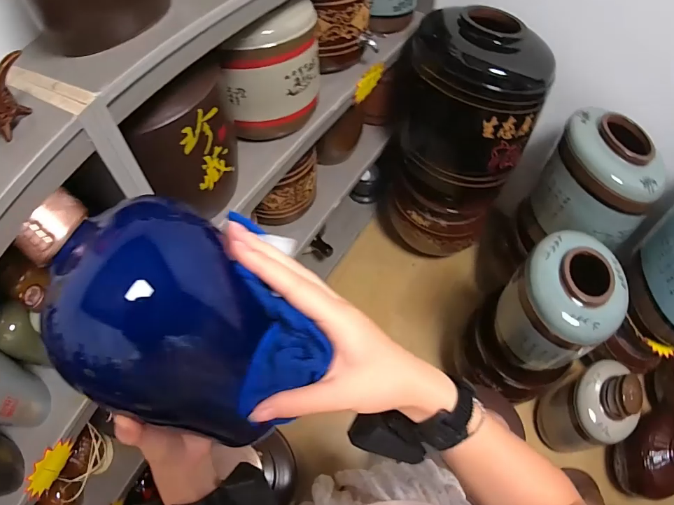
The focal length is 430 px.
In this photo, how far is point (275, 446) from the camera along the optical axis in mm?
941

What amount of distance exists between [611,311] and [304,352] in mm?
809

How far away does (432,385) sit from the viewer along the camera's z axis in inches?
10.99

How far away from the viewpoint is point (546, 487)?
28.4 centimetres

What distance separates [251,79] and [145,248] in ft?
1.992

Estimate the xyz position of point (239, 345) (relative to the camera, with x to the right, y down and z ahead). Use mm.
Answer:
(-63, 59, 266)

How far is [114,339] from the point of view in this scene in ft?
0.724

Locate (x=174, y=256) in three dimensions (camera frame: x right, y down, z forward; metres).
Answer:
(-0.096, 0.001, 0.245)

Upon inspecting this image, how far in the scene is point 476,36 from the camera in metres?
0.966

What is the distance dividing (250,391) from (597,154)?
105.3cm

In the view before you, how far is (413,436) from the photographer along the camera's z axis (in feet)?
0.975

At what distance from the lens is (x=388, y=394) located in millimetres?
265

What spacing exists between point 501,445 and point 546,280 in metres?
0.641

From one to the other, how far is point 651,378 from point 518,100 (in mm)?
1285

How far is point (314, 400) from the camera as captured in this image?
0.818 feet

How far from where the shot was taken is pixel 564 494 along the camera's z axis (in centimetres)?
28.3

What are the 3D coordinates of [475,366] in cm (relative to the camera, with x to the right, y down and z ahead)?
(40.9, 32.5, 118.7)
